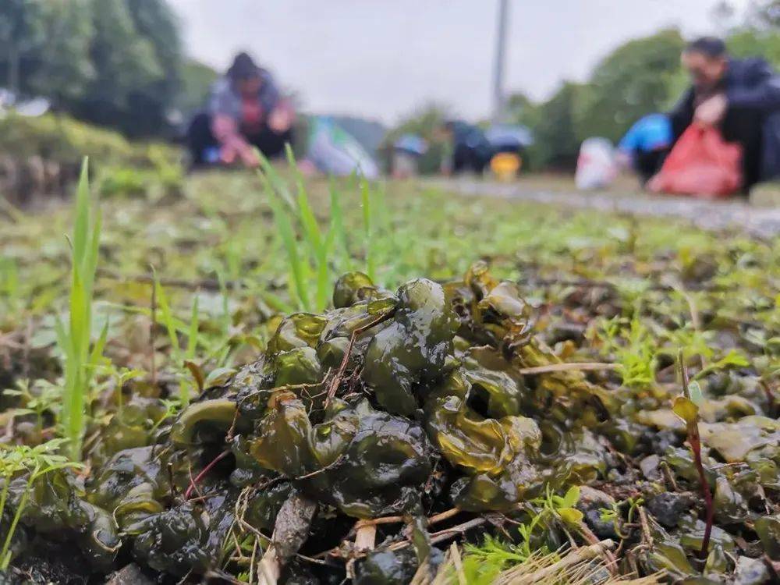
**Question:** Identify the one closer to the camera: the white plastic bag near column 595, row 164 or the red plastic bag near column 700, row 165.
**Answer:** The red plastic bag is nearer.

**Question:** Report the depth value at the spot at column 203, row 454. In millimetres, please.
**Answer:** That's 1509 millimetres.

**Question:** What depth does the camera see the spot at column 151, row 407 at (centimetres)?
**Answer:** Maybe 157.0 centimetres.

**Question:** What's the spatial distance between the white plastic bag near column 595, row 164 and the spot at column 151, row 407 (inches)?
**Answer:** Roughly 133.3 inches in a straight line.

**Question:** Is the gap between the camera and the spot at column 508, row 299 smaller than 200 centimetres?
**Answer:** yes

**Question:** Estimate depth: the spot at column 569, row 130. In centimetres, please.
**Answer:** 630.2 centimetres or so.

